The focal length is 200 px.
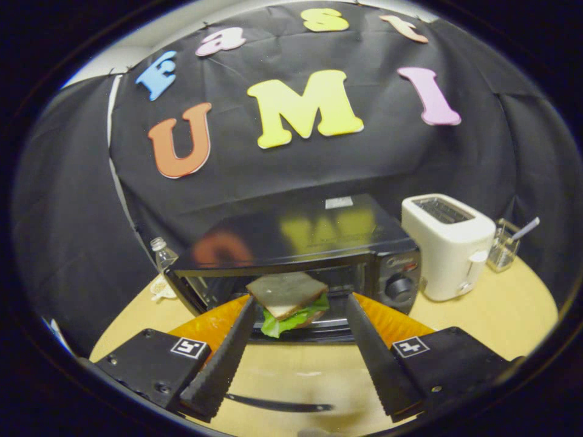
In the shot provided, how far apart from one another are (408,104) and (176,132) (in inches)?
33.67

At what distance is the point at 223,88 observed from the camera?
1.763 ft

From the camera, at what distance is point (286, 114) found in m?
0.561

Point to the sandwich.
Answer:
(287,301)

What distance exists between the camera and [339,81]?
483mm

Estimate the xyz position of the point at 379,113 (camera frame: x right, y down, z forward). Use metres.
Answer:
(0.280, -0.383, 0.491)

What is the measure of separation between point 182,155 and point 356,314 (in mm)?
779

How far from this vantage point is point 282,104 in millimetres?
552

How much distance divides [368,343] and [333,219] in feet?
0.695

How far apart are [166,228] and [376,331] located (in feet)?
2.877

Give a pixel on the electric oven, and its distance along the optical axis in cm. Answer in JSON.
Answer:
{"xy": [304, 261], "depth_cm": 18.2}

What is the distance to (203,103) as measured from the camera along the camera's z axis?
0.559m

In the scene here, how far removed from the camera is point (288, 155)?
1.937ft

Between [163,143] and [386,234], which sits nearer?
[386,234]

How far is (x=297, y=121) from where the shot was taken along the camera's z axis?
1.843 feet

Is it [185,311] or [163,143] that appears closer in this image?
[185,311]

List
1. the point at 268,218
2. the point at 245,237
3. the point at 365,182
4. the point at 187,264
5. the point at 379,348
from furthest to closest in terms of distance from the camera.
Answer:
the point at 365,182
the point at 268,218
the point at 245,237
the point at 187,264
the point at 379,348

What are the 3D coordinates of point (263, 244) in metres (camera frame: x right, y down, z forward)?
(-0.034, 0.037, 0.240)

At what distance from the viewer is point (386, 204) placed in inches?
22.33
